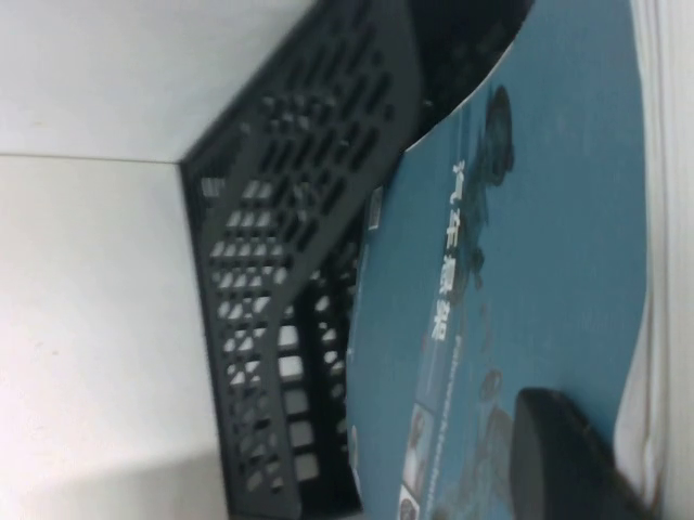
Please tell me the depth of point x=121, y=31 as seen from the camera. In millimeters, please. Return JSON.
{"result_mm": 332}
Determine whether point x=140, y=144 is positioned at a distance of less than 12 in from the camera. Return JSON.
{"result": false}
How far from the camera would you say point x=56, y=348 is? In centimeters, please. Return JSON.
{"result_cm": 43.9}
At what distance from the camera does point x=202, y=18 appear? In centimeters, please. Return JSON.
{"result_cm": 33.3}
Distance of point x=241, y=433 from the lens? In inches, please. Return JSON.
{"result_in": 16.3}
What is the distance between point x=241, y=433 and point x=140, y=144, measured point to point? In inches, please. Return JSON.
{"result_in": 8.5}
